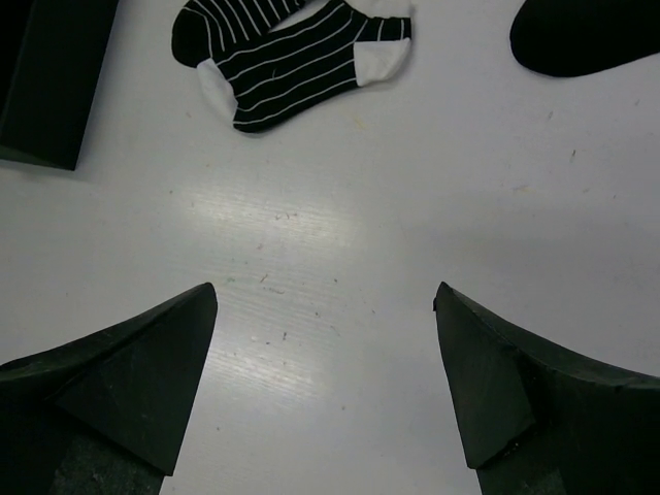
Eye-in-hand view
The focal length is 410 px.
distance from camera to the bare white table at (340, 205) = 13.5 inches.
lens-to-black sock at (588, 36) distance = 12.4 inches.
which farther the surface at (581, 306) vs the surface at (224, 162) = The surface at (224, 162).
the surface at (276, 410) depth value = 13.1 inches.
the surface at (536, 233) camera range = 12.2 inches.
